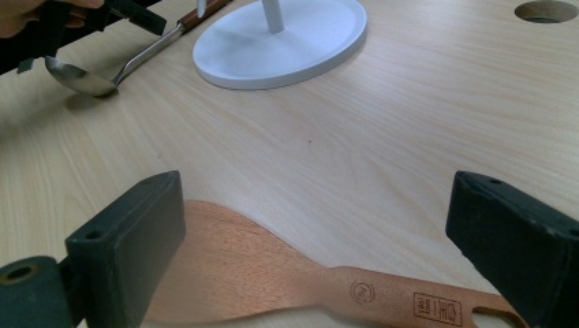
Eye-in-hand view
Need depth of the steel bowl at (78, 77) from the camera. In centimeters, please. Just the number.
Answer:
31.1
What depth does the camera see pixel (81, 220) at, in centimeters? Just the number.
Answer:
22.7
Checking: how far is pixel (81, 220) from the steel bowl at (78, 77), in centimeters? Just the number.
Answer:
17.1
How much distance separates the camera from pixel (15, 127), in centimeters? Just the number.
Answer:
34.8
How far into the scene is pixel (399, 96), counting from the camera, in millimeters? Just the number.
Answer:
249
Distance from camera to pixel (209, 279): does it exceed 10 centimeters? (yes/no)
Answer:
Yes
